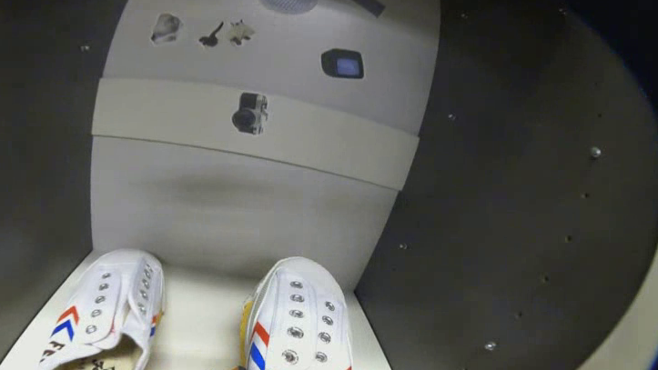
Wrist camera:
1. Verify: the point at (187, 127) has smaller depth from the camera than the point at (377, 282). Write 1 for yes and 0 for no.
1
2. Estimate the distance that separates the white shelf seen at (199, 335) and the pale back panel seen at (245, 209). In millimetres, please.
around 153mm
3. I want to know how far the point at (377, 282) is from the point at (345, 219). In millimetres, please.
around 89mm
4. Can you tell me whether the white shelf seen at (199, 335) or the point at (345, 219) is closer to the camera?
the white shelf seen at (199, 335)
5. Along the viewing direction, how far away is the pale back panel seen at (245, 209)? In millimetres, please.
around 301mm
